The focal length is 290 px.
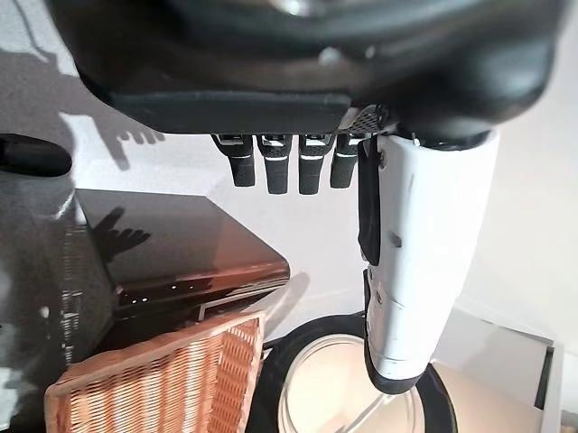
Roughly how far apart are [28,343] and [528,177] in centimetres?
181.9

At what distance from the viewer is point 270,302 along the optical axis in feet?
3.197

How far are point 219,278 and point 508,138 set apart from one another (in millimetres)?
1513

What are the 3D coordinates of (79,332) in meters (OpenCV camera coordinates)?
(-0.453, 0.253, 0.598)

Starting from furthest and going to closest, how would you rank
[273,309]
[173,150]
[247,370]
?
[273,309], [173,150], [247,370]

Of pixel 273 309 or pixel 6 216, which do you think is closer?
pixel 6 216

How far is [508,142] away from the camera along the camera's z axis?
1346 mm

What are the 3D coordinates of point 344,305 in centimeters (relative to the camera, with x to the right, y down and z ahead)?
(22.1, 42.7, 130.3)

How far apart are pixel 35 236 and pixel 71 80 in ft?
0.953

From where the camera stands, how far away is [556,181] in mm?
1250

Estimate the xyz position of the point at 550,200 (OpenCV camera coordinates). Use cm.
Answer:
(115.0, -4.9, 128.2)

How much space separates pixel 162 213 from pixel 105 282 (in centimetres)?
22.8

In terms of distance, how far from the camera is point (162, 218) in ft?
1.733

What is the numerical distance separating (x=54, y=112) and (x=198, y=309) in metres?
0.438

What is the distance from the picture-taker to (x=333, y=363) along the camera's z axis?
628 mm

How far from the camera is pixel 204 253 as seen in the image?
448 millimetres

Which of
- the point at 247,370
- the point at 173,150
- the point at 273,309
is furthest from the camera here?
the point at 273,309

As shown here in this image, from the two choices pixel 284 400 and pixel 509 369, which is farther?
pixel 509 369

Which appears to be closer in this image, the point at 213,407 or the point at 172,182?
the point at 213,407

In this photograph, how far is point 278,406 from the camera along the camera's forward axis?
0.577m

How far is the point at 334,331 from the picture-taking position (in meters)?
0.684

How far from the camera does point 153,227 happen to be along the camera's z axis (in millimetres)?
482

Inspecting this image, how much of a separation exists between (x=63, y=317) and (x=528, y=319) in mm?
1926
